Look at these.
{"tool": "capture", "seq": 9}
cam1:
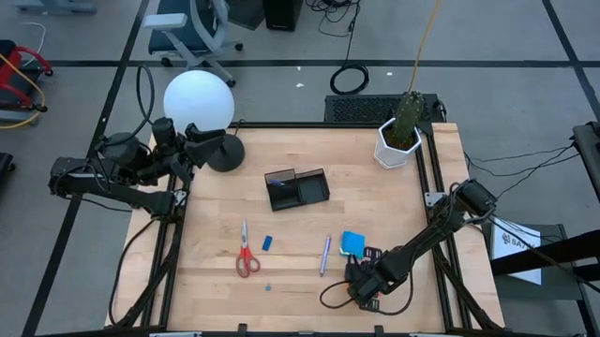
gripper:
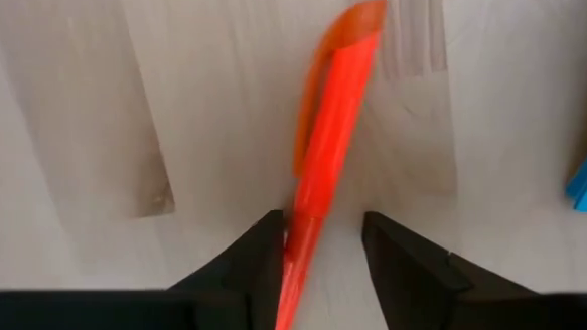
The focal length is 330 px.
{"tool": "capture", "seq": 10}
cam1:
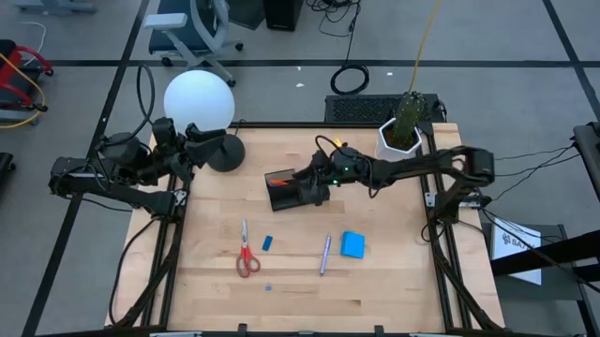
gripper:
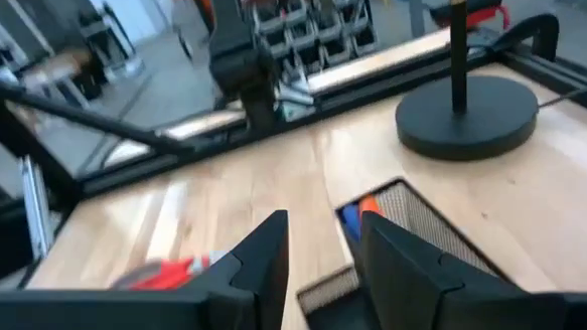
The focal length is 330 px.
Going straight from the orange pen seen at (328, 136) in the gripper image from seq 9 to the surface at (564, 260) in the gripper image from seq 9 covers 8 cm.
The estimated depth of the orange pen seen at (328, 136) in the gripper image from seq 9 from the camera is 9 cm.
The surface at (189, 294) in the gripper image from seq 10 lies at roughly 4 cm from the camera.
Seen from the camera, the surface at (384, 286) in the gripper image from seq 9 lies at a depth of 9 cm.
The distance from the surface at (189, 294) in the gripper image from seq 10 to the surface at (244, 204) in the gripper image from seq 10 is 39 cm.
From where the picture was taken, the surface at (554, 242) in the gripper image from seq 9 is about 10 cm away.
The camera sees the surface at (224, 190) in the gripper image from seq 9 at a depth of 10 cm.
